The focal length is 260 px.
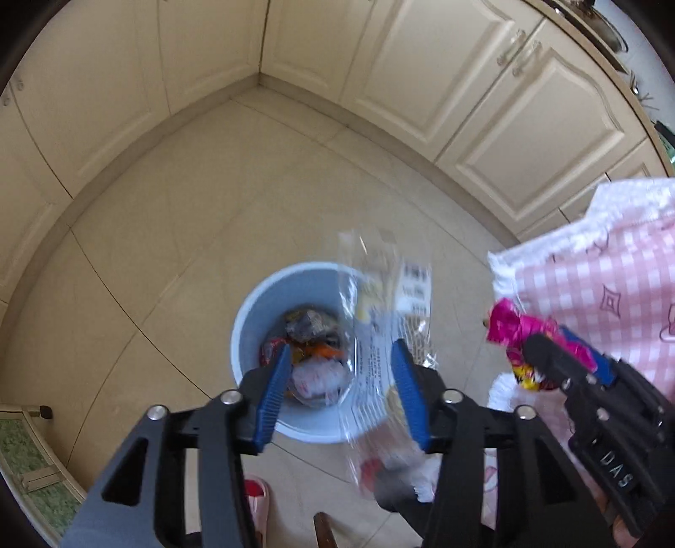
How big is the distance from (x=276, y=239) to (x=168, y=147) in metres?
0.550

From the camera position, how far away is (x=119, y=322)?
0.468 metres

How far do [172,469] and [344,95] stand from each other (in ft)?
3.298

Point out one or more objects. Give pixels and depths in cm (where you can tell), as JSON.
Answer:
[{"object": "waste bin", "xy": [248, 321], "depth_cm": 33.3}, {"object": "clear wrapper", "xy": [380, 329]}]

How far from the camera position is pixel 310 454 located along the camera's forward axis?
1.607ft

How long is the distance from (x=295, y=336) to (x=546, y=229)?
0.880 meters

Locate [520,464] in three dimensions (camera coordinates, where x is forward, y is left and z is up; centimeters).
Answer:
(4.7, -5.3, -5.3)

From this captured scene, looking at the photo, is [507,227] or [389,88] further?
[507,227]

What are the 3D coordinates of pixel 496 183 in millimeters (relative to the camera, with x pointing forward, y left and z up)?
(703, -517, 324)

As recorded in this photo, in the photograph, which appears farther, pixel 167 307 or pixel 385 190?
pixel 385 190

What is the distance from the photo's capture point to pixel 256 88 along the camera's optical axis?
870mm

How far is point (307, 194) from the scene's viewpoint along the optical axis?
28.45 inches

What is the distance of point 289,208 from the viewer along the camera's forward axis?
0.692 meters

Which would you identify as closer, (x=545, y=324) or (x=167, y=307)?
(x=545, y=324)

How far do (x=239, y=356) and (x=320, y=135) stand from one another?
2.682 ft

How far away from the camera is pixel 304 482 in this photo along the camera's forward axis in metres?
0.461

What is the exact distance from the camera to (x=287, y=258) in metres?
0.641

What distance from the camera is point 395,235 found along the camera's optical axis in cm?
75.1
